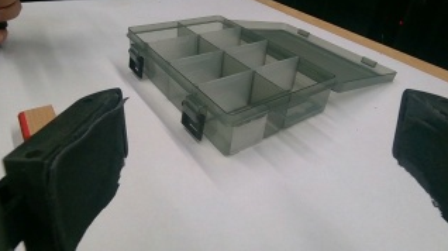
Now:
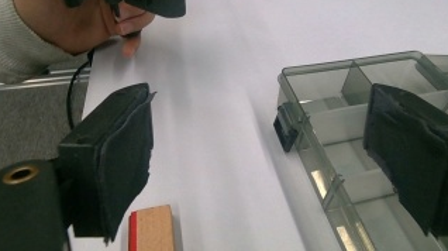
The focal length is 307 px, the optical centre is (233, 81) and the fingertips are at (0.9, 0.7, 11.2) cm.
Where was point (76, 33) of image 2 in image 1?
out of view
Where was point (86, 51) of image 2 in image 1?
out of view
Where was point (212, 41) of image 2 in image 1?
[74, 36]
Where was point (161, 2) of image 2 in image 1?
out of view
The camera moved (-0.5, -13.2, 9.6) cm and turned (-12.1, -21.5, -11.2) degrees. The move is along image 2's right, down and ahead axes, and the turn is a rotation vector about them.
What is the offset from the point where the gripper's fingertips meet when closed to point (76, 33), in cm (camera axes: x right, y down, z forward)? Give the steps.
Same point in image 1: out of view, so can't triangulate
Depth by eye ≈ 28.1 cm
Right of the camera = (x - centre x) * depth / focal length = (76 - 233) * 28.1 / 307 = -14.4 cm
Down from the camera = (y - centre y) * depth / focal length = (33 - 81) * 28.1 / 307 = -4.4 cm
Offset = (right, down, depth) - fingertips = (-14.4, -4.4, 28.1) - (0.9, 0.7, 11.2) = (-15.3, -5.1, 16.9) cm
Is that point where the fingertips would close? no
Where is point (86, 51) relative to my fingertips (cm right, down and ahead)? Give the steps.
Same point in image 1: out of view, so can't triangulate
Depth by eye ≈ 30.3 cm
Right of the camera = (x - centre x) * depth / focal length = (86 - 233) * 30.3 / 307 = -14.5 cm
Down from the camera = (y - centre y) * depth / focal length = (51 - 81) * 30.3 / 307 = -3.0 cm
Offset = (right, down, depth) - fingertips = (-14.5, -3.0, 30.3) - (0.9, 0.7, 11.2) = (-15.4, -3.7, 19.1) cm
Is that point where the fingertips would close? no
